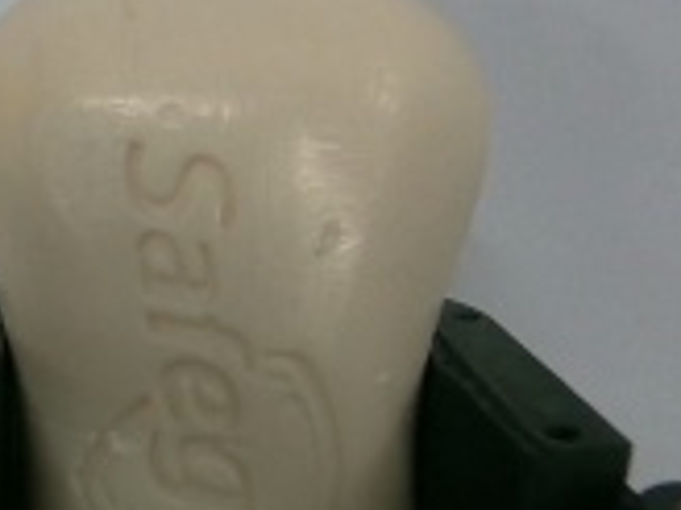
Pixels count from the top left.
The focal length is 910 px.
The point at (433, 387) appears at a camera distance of 8 cm.
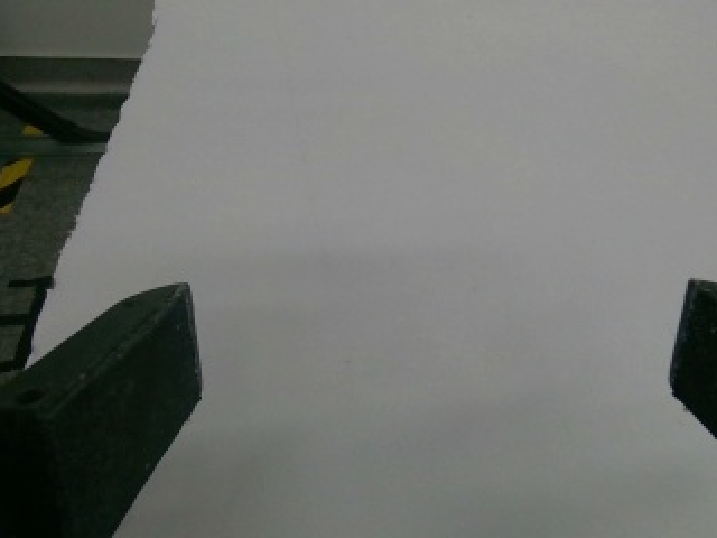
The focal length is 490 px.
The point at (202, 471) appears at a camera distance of 15 cm.
